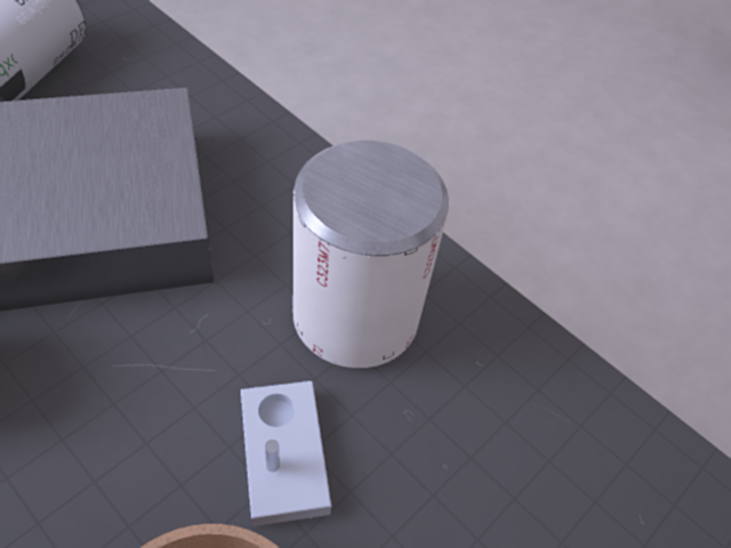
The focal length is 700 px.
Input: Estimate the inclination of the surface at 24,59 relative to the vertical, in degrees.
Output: Approx. 12 degrees.
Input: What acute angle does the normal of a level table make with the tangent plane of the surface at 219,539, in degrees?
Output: Approx. 3 degrees.
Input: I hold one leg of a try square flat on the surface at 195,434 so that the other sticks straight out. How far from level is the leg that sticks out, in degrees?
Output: Approx. 90 degrees.
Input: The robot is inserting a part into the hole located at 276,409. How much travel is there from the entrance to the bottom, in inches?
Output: Approx. 0.3 in.
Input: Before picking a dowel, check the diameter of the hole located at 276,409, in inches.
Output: Approx. 0.7 in.
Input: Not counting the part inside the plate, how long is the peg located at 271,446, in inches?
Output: Approx. 0.9 in.
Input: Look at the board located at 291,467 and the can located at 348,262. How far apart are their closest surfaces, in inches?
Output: Approx. 0.7 in.
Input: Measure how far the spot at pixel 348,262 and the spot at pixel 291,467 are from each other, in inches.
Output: Approx. 4.3 in.
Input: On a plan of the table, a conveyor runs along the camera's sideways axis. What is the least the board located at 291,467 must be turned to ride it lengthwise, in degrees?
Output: Approx. 80 degrees.
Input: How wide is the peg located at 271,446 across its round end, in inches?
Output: Approx. 0.3 in.
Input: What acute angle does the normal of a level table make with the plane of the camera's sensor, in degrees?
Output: Approx. 53 degrees.
